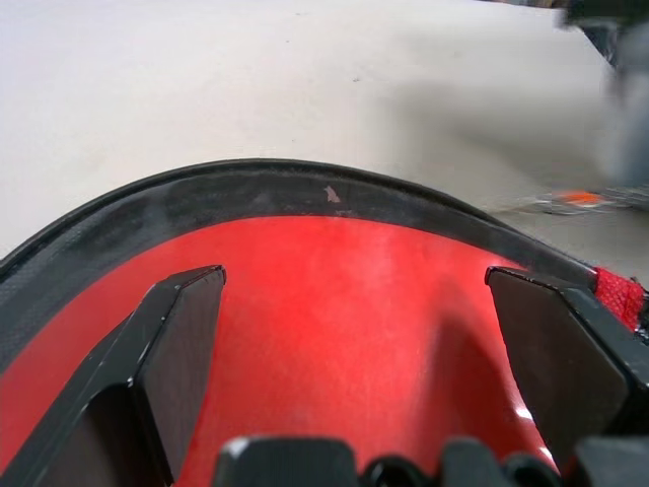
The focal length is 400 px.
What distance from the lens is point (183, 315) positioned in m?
0.07

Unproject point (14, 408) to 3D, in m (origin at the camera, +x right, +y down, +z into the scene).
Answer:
(-0.071, 0.038, 0.091)

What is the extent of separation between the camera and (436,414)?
93mm

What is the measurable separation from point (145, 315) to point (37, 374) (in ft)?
0.17

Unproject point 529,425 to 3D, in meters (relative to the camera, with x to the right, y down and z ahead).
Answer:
(0.047, 0.041, 0.090)

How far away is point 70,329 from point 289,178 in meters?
0.08

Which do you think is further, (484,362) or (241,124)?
(241,124)

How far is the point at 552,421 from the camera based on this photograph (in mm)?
76

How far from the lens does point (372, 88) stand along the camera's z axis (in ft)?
0.77

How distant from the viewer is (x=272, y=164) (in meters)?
0.14

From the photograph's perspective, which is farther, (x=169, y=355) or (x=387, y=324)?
(x=387, y=324)

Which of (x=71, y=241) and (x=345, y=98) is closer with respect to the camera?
(x=71, y=241)

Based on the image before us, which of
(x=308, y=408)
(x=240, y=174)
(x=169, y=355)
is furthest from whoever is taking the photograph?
(x=240, y=174)

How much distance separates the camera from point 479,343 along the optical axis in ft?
0.34

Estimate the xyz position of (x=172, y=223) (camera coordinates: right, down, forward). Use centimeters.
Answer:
(-4.9, -0.7, 13.0)

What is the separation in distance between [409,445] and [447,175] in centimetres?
12.1

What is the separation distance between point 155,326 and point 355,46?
268 mm

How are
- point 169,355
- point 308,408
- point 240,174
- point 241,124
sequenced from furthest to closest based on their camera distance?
point 241,124
point 240,174
point 308,408
point 169,355

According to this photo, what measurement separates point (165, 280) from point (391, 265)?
2.65 inches

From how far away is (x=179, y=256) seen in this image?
12.1 cm

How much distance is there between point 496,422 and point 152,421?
7.3 cm

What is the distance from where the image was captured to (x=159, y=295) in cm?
7.3

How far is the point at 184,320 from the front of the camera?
2.87 inches
